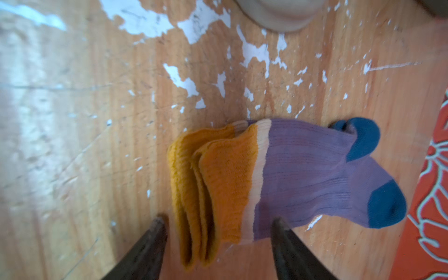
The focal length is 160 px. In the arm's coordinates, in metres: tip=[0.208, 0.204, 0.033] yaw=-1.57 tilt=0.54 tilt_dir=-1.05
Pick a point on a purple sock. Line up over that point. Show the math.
Purple sock: at (310, 174)
Where the gripper would land: (205, 206)
Offset right in the picture ≈ 0.094 m
Offset up in the picture ≈ 0.008 m
Picture right, in the arm's axes = (cos(yaw), sin(yaw)) = (cos(-1.57), sin(-1.57)) = (0.001, -1.000)
Picture up, in the arm's axes = (-sin(yaw), cos(yaw)) = (1.000, 0.001)
Move = offset right · picture right + offset up · picture up = 0.094 · (0.001, -1.000) + 0.008 · (1.000, 0.001) = (0.008, -0.094) m
Target = tip + move = (0.208, 0.204) + (0.008, -0.094) = (0.216, 0.110) m
Length of the move = √(0.008² + (-0.094)²) = 0.094 m
Lined up already (within 0.02 m)? 0.094 ≥ 0.02, so no
